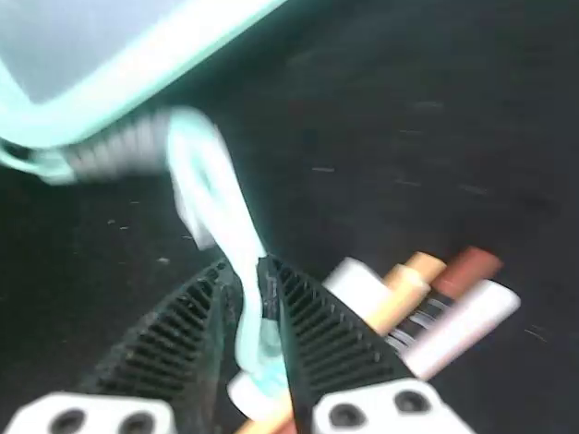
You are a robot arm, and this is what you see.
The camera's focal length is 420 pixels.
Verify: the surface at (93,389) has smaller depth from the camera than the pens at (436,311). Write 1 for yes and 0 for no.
1
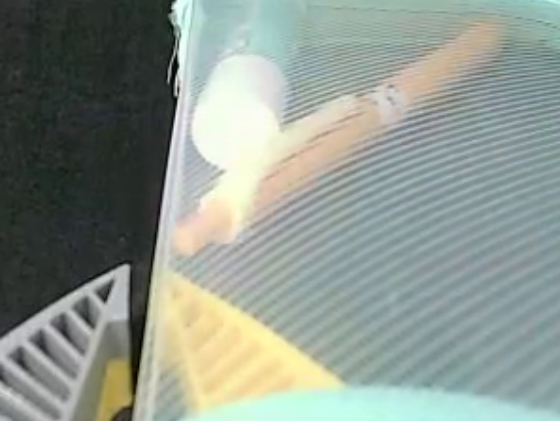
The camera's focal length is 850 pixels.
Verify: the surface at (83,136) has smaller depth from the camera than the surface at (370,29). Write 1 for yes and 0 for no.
0
